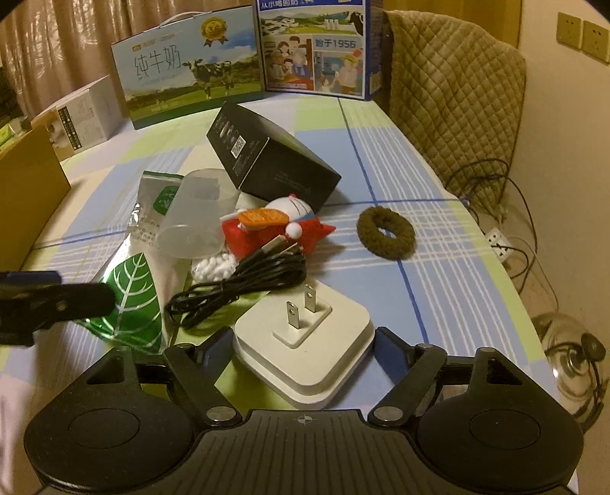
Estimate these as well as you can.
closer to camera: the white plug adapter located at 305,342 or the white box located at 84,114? The white plug adapter
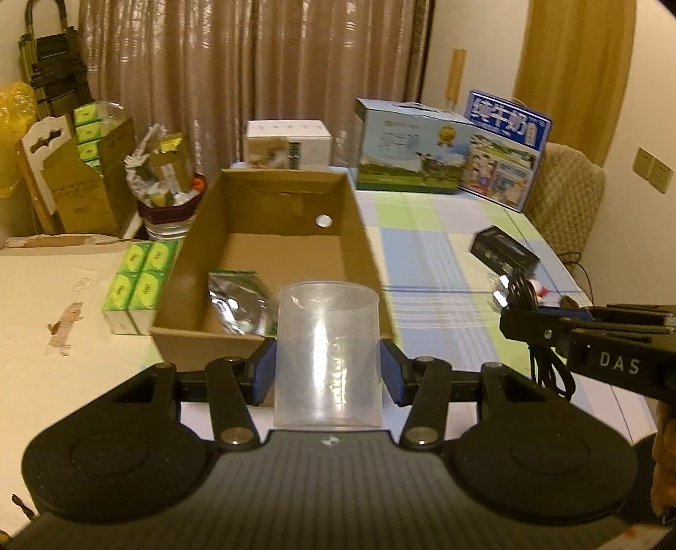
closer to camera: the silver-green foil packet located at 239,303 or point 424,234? The silver-green foil packet located at 239,303
